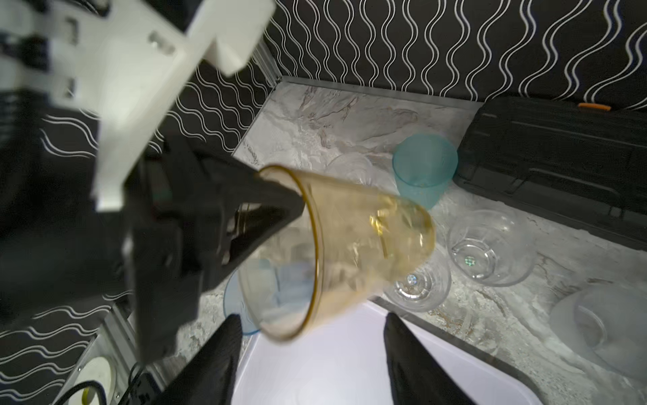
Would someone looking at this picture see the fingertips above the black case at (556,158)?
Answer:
no
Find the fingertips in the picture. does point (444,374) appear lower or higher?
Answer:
lower
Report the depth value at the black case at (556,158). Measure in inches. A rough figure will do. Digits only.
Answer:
12
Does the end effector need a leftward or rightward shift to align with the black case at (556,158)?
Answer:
right
